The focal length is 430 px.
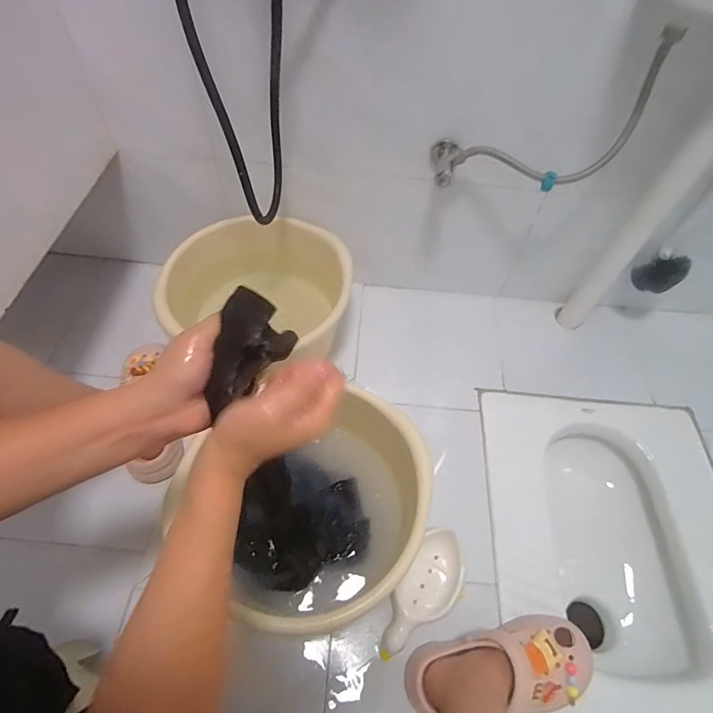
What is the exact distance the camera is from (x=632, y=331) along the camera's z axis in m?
0.983

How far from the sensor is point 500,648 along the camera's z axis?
21.63 inches

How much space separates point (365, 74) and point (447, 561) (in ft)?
2.477

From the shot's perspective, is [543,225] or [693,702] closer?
[693,702]

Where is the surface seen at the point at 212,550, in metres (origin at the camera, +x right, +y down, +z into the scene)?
(-0.097, 0.132, 0.295)

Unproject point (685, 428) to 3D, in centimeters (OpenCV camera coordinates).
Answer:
(64.2, 14.0, 84.3)

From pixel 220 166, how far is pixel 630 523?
1042 millimetres

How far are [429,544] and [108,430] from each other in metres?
0.513

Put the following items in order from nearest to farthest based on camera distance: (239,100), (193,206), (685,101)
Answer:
(685,101) → (239,100) → (193,206)

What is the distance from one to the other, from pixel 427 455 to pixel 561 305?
0.596m

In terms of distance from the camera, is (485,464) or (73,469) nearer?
(73,469)

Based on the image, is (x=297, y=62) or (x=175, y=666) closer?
(x=175, y=666)

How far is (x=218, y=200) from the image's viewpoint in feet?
3.106

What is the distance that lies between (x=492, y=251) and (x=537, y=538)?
1.876 feet

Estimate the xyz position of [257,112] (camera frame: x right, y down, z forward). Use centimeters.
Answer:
(-16.8, -41.5, 74.0)

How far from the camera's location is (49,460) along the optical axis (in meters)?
0.301

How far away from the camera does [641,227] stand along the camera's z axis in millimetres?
807

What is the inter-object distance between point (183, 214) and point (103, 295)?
0.279m

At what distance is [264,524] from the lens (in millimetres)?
659

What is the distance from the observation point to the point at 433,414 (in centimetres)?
84.8

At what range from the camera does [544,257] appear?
91.7cm

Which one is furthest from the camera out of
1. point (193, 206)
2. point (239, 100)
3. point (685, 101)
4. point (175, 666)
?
point (193, 206)

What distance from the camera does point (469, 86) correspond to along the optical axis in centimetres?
67.7
